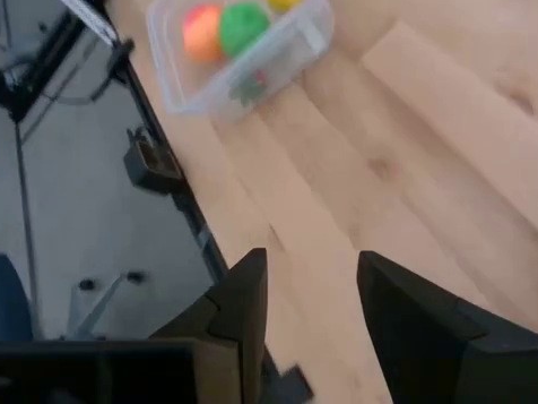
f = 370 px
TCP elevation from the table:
15.8 centimeters
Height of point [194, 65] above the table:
3.5 centimeters
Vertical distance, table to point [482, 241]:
0.0 centimeters
